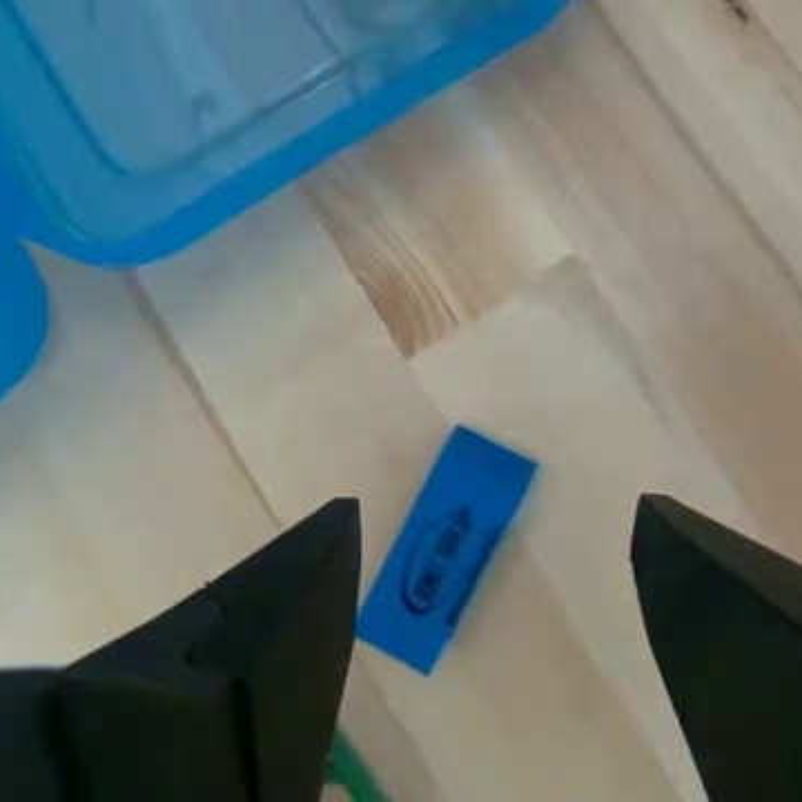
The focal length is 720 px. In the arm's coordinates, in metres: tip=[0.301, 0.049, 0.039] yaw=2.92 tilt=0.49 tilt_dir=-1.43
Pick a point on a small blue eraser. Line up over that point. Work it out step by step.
Small blue eraser: at (480, 477)
Going straight down, the gripper lands at: (515, 512)
Error right in the picture ≈ -0.008 m
Error up in the picture ≈ 0.007 m
Picture right, in the arm's axes = (cos(yaw), sin(yaw)) = (cos(2.92), sin(2.92)) = (-0.976, 0.220)
Picture up, in the arm's axes = (-sin(yaw), cos(yaw)) = (-0.220, -0.976)
Move = error right * picture right + error up * picture up = -0.008 * (-0.976, 0.220) + 0.007 * (-0.220, -0.976) = (0.006, -0.009) m
New position = tip + move = (0.301, 0.049) + (0.006, -0.009) = (0.307, 0.040) m
Length of the move = sqrt(0.006^2 + (-0.009)^2) = 0.011 m
Already lined up (within 0.02 m)? 0.011 < 0.02, so yes
